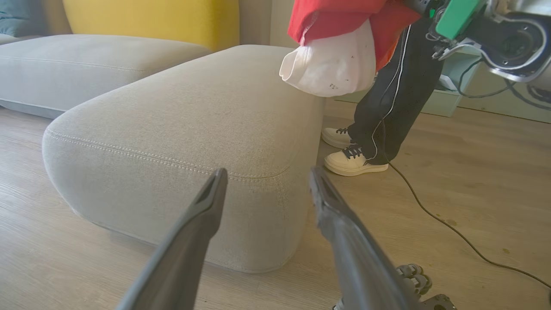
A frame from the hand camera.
Input: How far off is the yellow cushion seen at [150, 17] from whoever took this picture in m? A rough figure will do.
Output: 1.14
Input: Locate any seat with one point.
Output: [172, 125]
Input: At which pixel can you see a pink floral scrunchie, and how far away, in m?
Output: Not in the image.
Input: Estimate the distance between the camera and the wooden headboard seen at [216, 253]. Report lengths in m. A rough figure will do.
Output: Not in frame.
